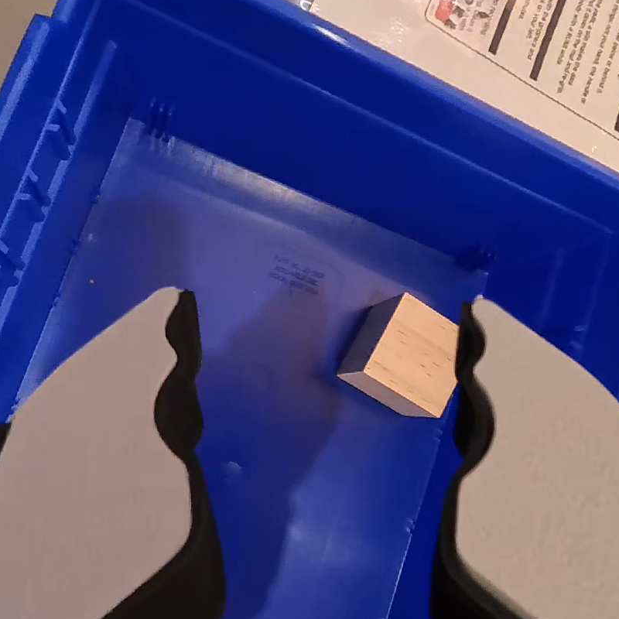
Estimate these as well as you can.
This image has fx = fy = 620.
Query: Checking: how far is the surface at (x=339, y=74) from the surface at (x=533, y=535)? (in metres) Format: JSON
Result: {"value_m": 0.173}
Query: Depth to the surface at (x=533, y=535), please. (in metres) Format: JSON
Result: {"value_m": 0.071}
Query: Tell me how far into the scene the surface at (x=331, y=69) sits, measured from the camera. (in metres) Format: JSON
Result: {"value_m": 0.208}
Query: Need depth of the surface at (x=583, y=553) from the camera. (in metres) Format: JSON
Result: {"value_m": 0.069}
Query: Find the depth of the surface at (x=339, y=74). (in metres) Format: JSON
Result: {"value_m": 0.209}
Query: Quick check: how far is the surface at (x=331, y=69) from the surface at (x=583, y=553)? (in metres) Format: JSON
Result: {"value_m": 0.176}
